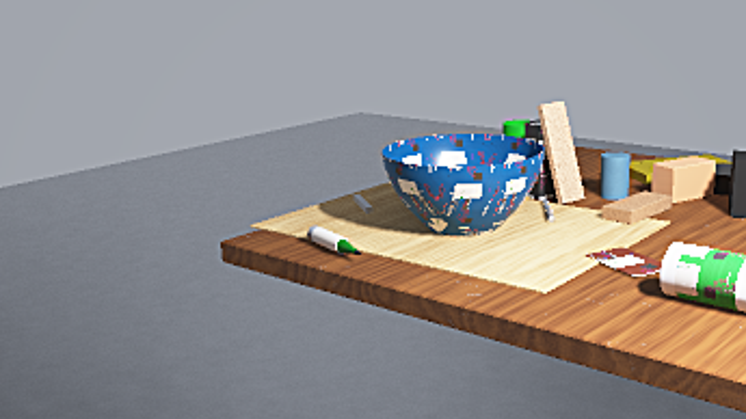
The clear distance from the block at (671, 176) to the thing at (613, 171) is 0.031 meters.
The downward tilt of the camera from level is 15 deg.
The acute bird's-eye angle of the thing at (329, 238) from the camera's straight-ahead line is 32 deg.
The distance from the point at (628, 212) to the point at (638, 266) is 0.164 meters.
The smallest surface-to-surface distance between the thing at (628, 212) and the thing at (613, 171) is 0.040 meters.
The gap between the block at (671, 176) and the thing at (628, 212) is 0.027 meters.
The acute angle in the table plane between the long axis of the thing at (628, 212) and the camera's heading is 48 deg.
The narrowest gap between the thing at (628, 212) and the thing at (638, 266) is 0.094 meters.
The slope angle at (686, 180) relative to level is 90 deg.
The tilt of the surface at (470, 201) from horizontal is 62 deg.
